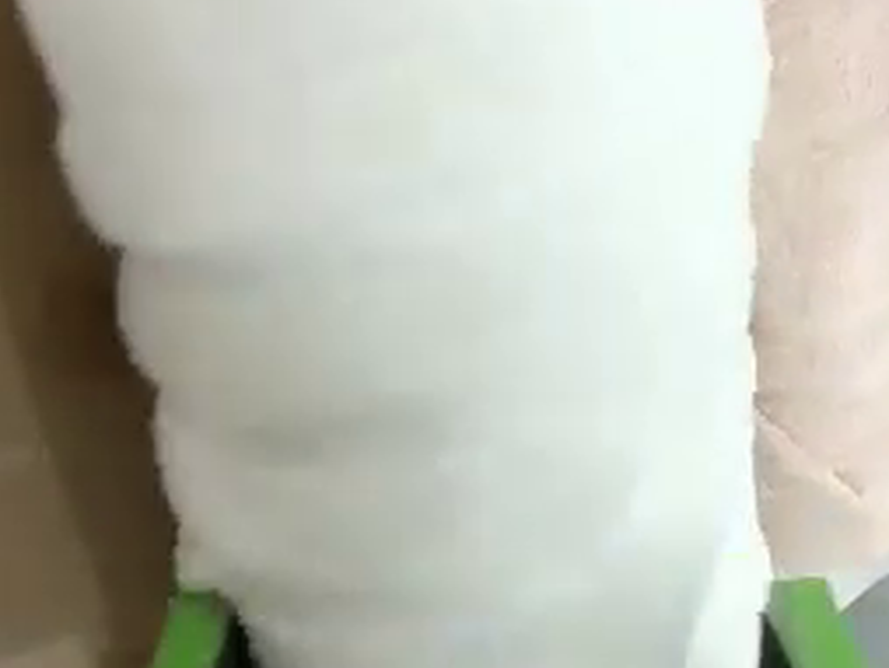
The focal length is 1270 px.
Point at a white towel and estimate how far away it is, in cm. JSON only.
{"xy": [400, 43], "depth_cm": 10.8}
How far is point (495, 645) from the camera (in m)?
0.132
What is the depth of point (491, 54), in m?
0.110
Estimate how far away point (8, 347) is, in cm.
14.5
